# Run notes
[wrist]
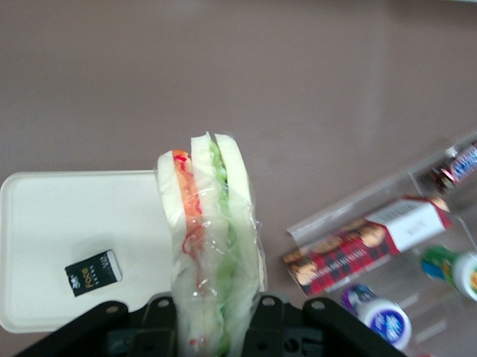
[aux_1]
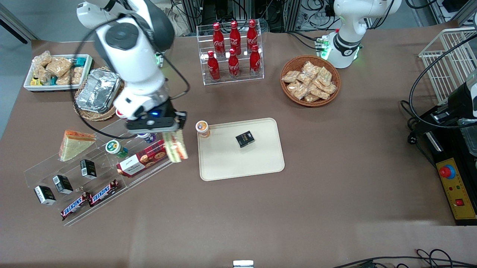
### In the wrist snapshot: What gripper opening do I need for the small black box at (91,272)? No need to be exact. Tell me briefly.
It's about 52 mm across.

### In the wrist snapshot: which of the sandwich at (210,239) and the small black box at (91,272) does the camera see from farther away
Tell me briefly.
The small black box.

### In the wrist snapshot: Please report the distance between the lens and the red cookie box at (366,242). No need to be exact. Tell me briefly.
The red cookie box at (366,242) sits about 400 mm away.

